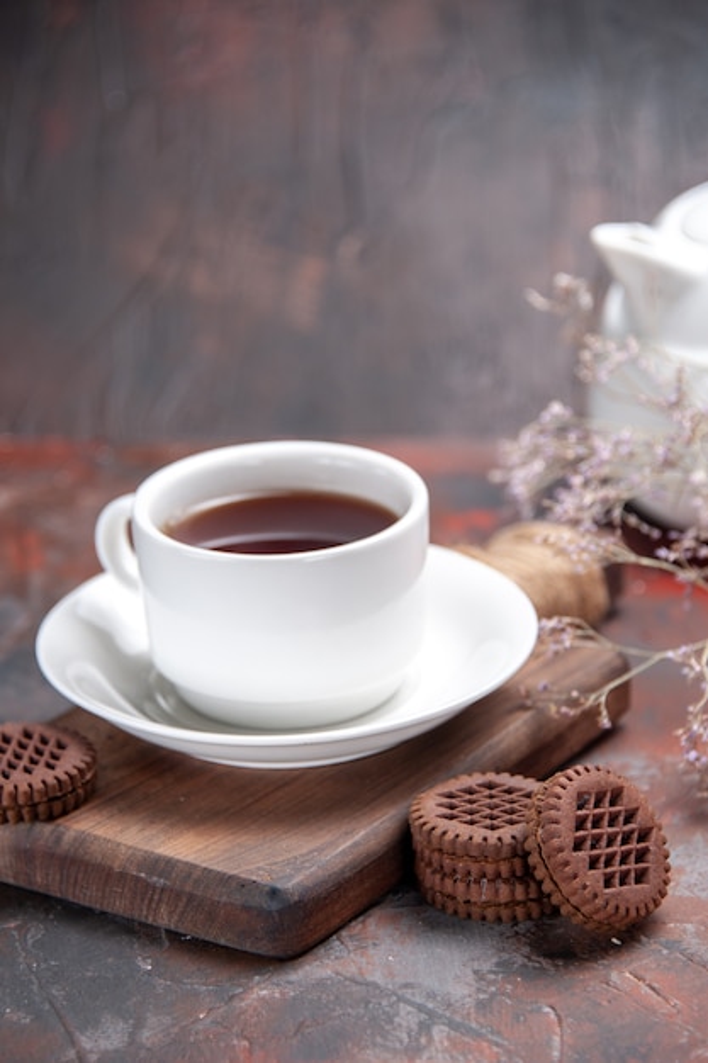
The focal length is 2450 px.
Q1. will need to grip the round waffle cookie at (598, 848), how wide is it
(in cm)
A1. Something like 4.5 cm.

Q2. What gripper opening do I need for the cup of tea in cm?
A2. 8.3 cm wide.

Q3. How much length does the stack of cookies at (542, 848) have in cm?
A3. I'd say 6.8 cm.

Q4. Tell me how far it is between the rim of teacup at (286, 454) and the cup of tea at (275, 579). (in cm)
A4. The distance is about 8.3 cm.

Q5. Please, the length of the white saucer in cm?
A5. It measures roughly 14.3 cm.

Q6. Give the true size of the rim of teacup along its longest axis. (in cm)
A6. It's about 8.8 cm long.

